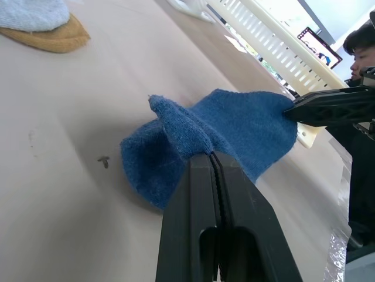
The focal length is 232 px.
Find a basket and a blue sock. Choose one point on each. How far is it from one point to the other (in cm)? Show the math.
Basket: at (276, 47), depth ≈ 32.8 cm
Blue sock: at (234, 129), depth ≈ 19.2 cm
Difference in the image plane ≈ 15.4 cm
Depth difference = 32.8 - 19.2 = 13.6 cm
Total distance = sqrt(difference in the image plane^2 + depth difference^2) = sqrt(15.4^2 + 13.6^2) = 20.5 cm
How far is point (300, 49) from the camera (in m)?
0.307
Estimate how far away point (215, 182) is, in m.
0.074
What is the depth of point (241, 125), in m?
0.195
